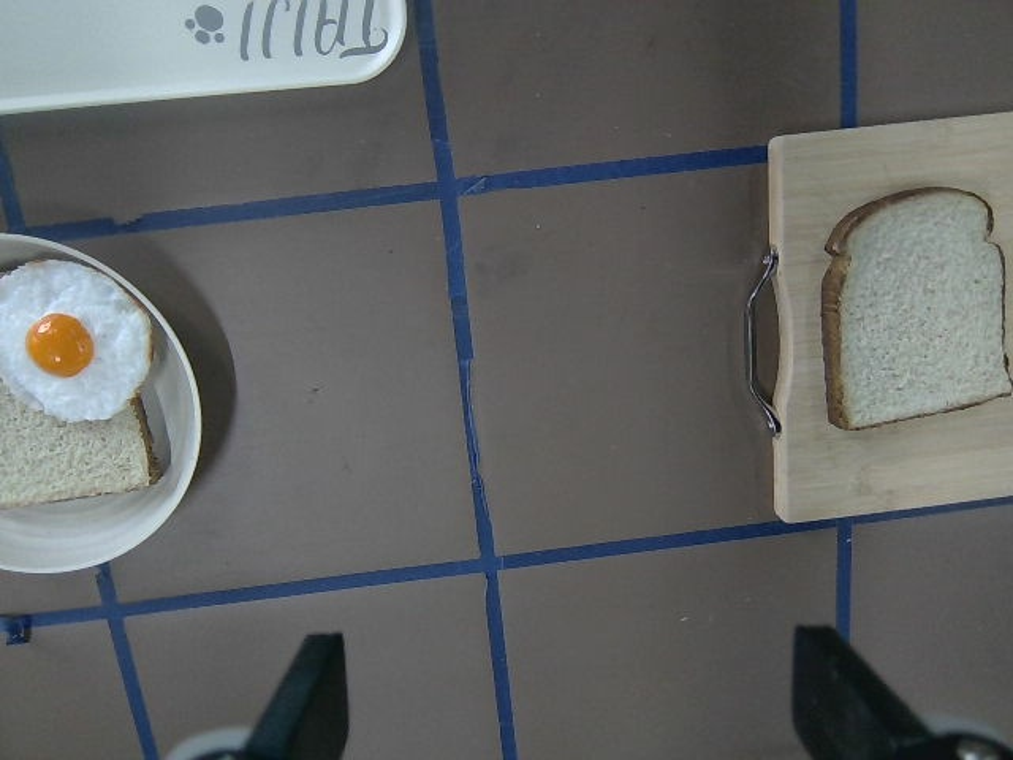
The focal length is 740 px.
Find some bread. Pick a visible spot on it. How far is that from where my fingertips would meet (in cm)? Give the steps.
Where the fingertips would meet: pixel (563, 645), depth ≈ 16.0 cm
Bread: pixel (912, 293), depth ≈ 42.9 cm
Ahead = object depth - fingertip depth = 42.9 - 16.0 = 26.9 cm
Right of the fingertips ≈ 22.3 cm
Down from the fingertips ≈ -10.8 cm
Straight-line distance = √(ahead² + right² + down²) = √(26.9² + 22.3² + (-10.8)²) = 36.6 cm
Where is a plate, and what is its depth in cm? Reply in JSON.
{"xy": [60, 537], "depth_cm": 44.8}
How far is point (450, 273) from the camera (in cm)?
43.6
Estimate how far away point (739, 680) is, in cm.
51.3
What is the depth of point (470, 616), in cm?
48.9
